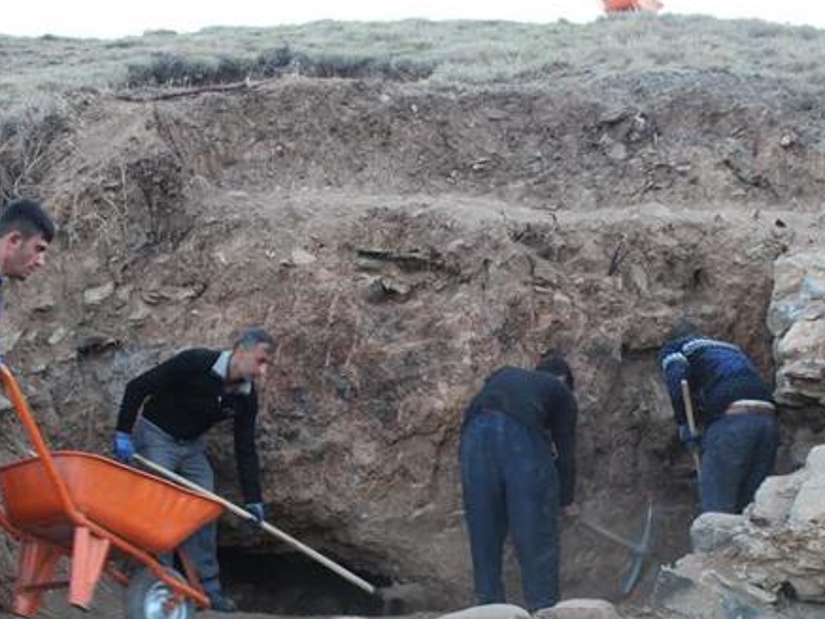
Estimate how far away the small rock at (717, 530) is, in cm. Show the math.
Edge pixels: (689, 528), (743, 528)
Physical size ≈ 24.4 cm
Size in pixels = 743 − 689 = 54 px
Focal length ≈ 1250 px
Depth = focal length × physical size ÷ size in pixels = 1250 × 24.4 ÷ 54 = 564.8 cm
